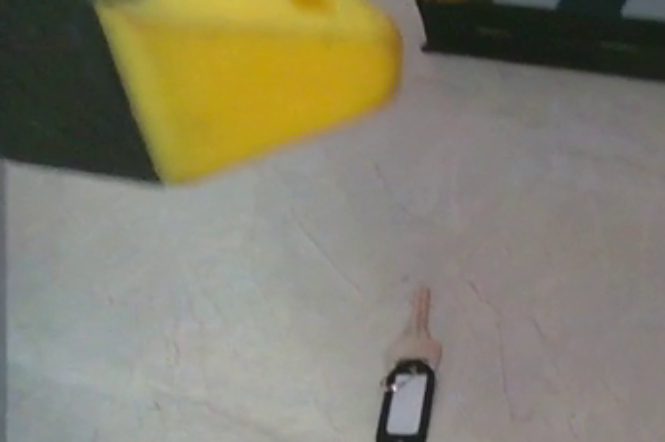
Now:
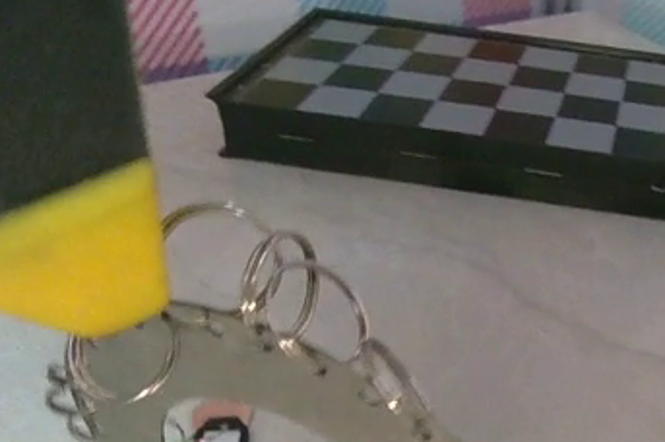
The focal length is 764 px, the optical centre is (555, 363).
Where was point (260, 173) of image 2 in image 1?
[461, 70]
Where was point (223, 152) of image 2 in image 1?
[425, 46]
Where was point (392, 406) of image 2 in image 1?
moved
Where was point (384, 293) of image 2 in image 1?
[574, 218]
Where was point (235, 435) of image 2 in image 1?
[423, 379]
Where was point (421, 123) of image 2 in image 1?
[623, 9]
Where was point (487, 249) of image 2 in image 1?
out of view
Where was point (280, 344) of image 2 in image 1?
moved
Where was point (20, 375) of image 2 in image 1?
[251, 305]
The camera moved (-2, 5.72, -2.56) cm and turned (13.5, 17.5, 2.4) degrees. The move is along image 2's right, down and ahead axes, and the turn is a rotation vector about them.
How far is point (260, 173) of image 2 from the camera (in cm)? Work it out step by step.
In image 1: (461, 70)
Lens distortion: small
Corrected for the turn = (461, 70) rotated by (-13.5, -17.5, -2.4) degrees = (211, 256)
Parallax in y = 256 - 173 = 83 px
Pixels from centre = 256 - 363 = -107 px
Depth = (focal length * move down - pixels from centre * move ahead) / parallax = (764 * 5.72 - (-107) * (-2.56)) / 83 = (4370.08 - 273.92) / 83 = 4096.16 / 83 = 49.4 cm
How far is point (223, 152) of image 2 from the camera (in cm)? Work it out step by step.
In image 1: (425, 46)
Lens distortion: small
Corrected for the turn = (425, 46) rotated by (-13.5, -17.5, -2.4) degrees = (171, 232)
Parallax in y = 232 - 152 = 80 px
Pixels from centre = 232 - 363 = -131 px
Depth = (focal length * move down - pixels from centre * move ahead) / parallax = (764 * 5.72 - (-131) * (-2.56)) / 80 = (4370.08 - 335.36) / 80 = 4034.72 / 80 = 50.4 cm
